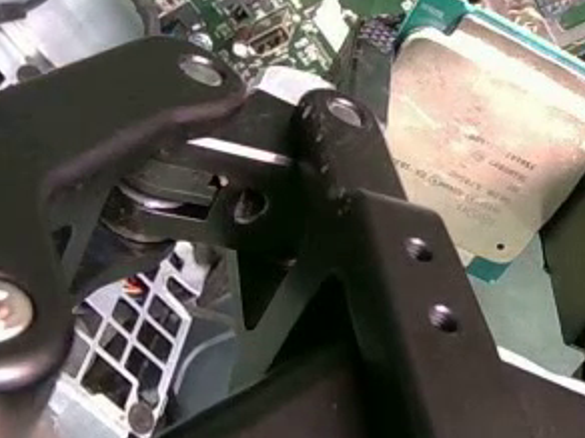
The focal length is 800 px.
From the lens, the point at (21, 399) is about 2.6 inches away.
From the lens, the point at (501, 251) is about 6.2 inches away.
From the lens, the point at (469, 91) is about 5.5 inches away.
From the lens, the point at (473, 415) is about 2.8 inches away.
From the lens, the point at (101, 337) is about 11.4 inches away.
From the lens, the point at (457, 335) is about 3.2 inches away.
